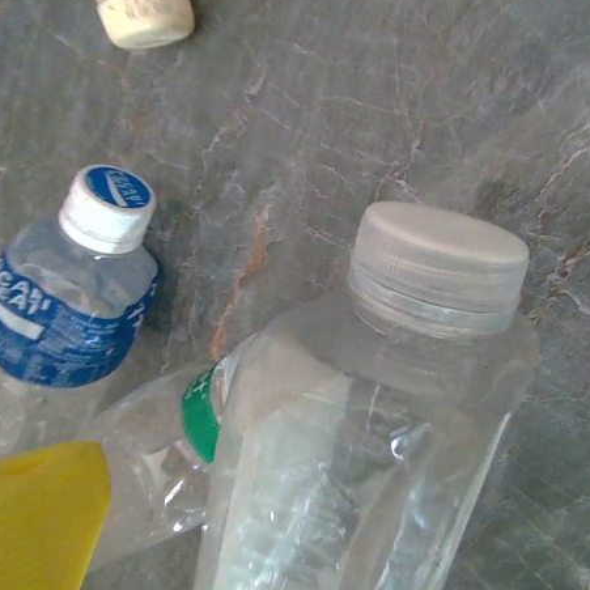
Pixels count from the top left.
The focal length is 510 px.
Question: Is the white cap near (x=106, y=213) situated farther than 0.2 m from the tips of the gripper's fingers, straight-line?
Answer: No

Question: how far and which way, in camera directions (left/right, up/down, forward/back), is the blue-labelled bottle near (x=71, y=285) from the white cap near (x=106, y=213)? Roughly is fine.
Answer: Left 0.02 m; down 0.03 m; forward 0.01 m

